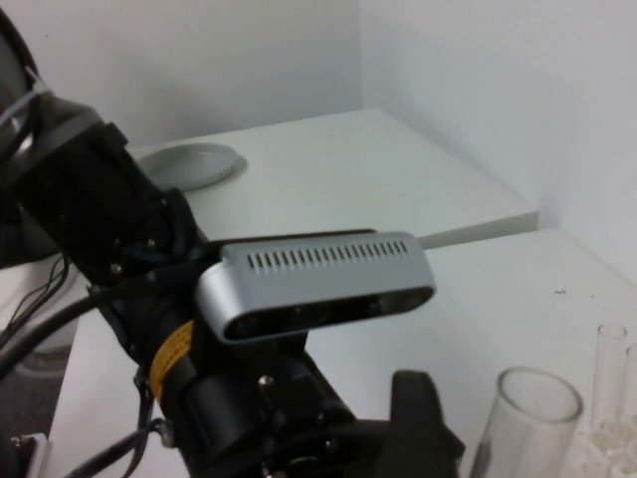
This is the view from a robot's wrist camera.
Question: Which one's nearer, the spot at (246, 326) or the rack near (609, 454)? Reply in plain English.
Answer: In the depth comparison of the spot at (246, 326) and the rack near (609, 454), the closer one is the spot at (246, 326).

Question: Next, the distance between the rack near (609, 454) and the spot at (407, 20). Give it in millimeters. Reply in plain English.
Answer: A straight line from the rack near (609, 454) to the spot at (407, 20) would be 988 mm long.

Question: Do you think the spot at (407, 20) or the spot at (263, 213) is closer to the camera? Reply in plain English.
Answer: Comparing the spot at (407, 20) and the spot at (263, 213), the smaller distance from the camera belongs to the spot at (263, 213).

